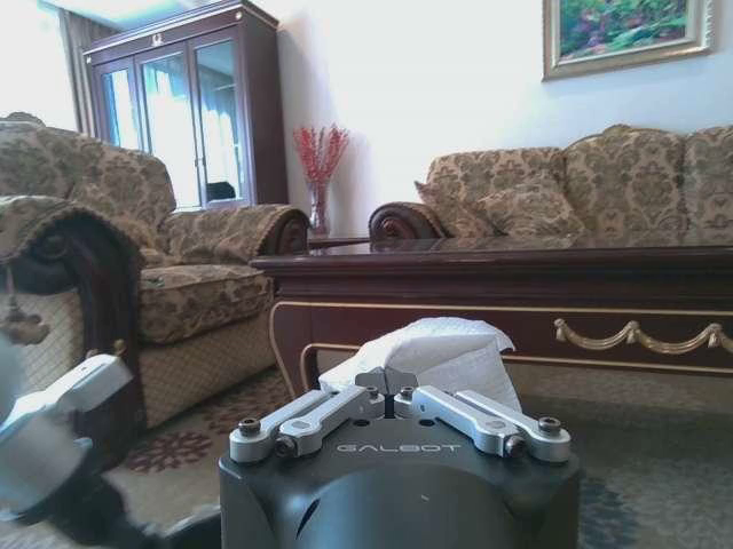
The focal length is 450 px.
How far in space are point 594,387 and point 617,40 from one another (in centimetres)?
200.2

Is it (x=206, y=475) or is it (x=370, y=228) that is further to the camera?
(x=370, y=228)

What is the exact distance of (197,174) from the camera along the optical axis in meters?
3.197

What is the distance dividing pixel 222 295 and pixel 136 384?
0.348 m

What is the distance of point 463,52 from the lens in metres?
2.745

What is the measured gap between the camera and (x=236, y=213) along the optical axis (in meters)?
1.818

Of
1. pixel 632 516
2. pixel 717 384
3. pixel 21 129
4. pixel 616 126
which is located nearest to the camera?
pixel 632 516

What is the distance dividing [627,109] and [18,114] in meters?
2.852

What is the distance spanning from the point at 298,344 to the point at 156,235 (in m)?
1.199

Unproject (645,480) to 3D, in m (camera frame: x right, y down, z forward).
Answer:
(0.599, 0.430, 0.935)

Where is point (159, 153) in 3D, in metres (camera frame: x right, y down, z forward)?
(-1.497, -0.922, 3.324)

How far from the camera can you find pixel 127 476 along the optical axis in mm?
1061

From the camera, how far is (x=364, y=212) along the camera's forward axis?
3.121 meters

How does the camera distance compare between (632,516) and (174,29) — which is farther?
(174,29)

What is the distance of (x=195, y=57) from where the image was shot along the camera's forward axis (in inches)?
120.63

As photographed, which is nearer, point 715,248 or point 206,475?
point 715,248

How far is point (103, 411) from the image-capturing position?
107.6 centimetres

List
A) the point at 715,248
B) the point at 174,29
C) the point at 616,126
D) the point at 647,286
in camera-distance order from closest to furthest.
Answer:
the point at 715,248 < the point at 647,286 < the point at 616,126 < the point at 174,29

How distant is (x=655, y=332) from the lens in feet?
2.363

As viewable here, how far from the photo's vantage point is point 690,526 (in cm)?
79.4

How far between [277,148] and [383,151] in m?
0.781

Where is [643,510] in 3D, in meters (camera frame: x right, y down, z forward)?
(0.534, 0.442, 0.840)

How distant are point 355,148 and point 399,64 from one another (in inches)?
23.74
